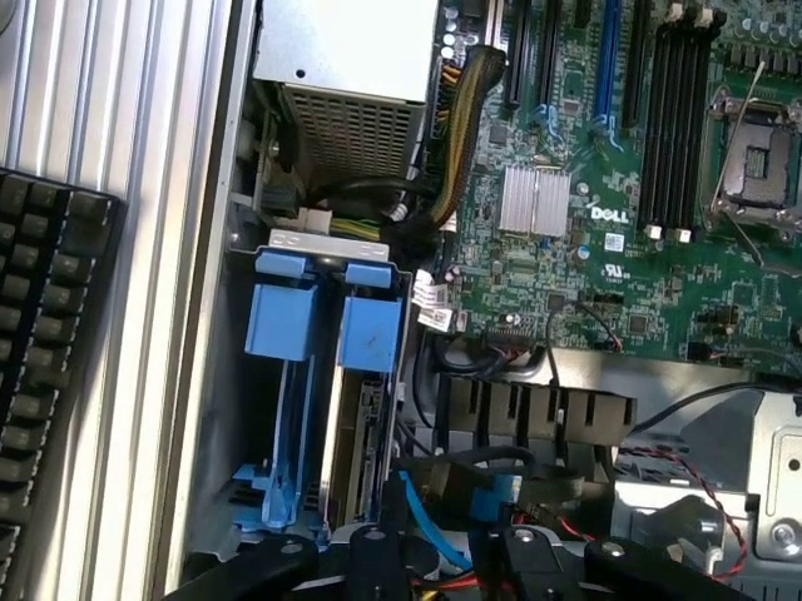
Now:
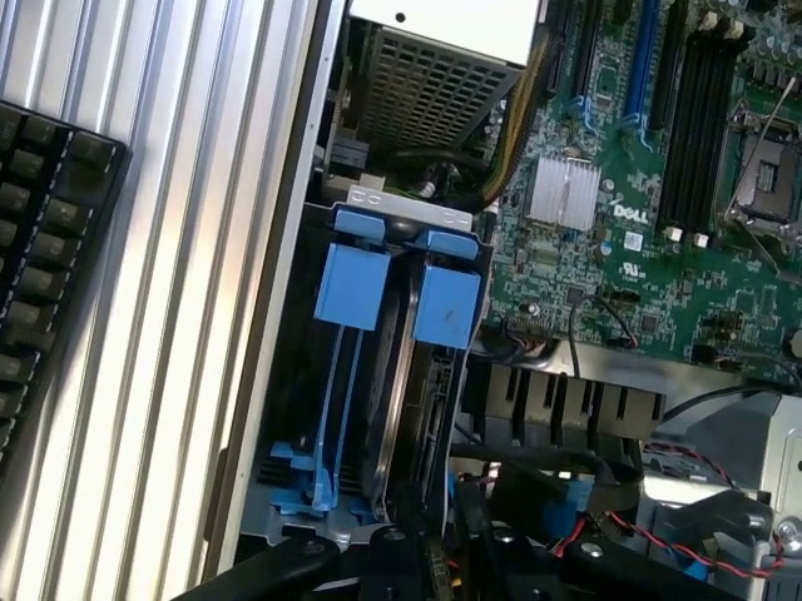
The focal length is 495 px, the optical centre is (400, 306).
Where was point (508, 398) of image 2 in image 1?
[470, 411]
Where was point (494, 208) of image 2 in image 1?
[450, 226]
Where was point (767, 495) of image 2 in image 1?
[756, 497]
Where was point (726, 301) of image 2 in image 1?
[721, 294]
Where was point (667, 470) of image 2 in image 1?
[651, 474]
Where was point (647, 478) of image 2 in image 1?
[620, 484]
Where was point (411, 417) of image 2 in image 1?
[347, 439]
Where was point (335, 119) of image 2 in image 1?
[260, 169]
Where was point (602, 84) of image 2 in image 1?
[568, 89]
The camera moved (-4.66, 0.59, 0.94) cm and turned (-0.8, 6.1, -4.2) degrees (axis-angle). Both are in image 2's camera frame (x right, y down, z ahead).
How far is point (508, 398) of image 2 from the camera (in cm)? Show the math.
Match in image 1: (470, 411)
Lens distortion: small
With the camera's turn undone = (470, 411) rotated by (0.8, -6.1, 4.2) degrees = (409, 406)
Parallax in x = 409 - 508 = -99 px
Pixels from centre = 409 - 400 = 9 px
Depth = (focal length * move right - pixels from centre * move ahead) / parallax = (495 * (-4.66) - 9 * 0.94) / (-99) = (-2306.7 - 8.46) / (-99) = -2315.16 / (-99) = 23.4 cm
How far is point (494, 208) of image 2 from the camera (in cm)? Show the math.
Match in image 1: (450, 226)
Lens distortion: small
With the camera's turn undone = (450, 226) rotated by (0.8, -6.1, 4.2) degrees = (403, 221)
Parallax in x = 403 - 494 = -91 px
Pixels from centre = 403 - 400 = 3 px
Depth = (focal length * move right - pixels from centre * move ahead) / parallax = (495 * (-4.66) - 3 * 0.94) / (-91) = (-2306.7 - 2.82) / (-91) = -2309.52 / (-91) = 25.4 cm
